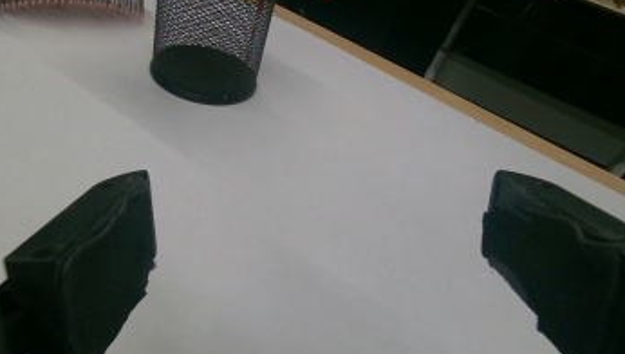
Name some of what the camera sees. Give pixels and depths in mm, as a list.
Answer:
- cup [214,22]: 241 mm

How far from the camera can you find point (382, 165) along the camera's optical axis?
0.948ft

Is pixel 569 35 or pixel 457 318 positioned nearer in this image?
pixel 457 318

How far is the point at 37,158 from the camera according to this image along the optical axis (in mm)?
193

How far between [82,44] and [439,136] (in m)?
0.304

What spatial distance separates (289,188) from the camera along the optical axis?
9.36 inches

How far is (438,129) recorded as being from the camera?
364 millimetres

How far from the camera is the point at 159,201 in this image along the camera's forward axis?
19.8cm

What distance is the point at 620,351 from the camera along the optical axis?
64mm

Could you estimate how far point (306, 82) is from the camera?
356 millimetres

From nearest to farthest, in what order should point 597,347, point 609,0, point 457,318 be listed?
1. point 597,347
2. point 457,318
3. point 609,0

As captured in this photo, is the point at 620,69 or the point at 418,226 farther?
the point at 620,69

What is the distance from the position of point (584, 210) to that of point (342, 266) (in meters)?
0.142

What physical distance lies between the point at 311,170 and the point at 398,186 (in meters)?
0.063

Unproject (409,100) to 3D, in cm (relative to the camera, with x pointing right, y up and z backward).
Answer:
(9.5, 7.7, -39.5)

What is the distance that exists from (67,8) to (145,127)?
0.181 meters

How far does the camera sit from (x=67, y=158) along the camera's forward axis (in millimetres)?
199

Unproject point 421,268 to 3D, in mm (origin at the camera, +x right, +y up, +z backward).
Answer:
(60, -50, -223)
